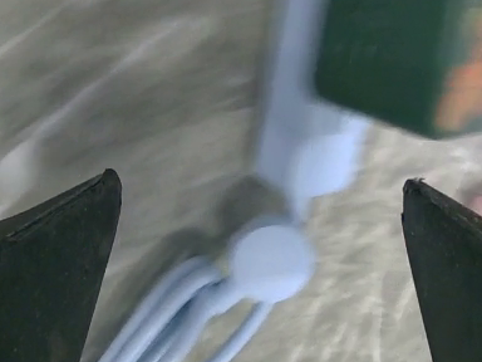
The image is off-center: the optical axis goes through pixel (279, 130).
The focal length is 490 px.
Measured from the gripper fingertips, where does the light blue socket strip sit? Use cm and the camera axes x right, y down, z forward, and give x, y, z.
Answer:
(1.9, -1.4, 5.6)
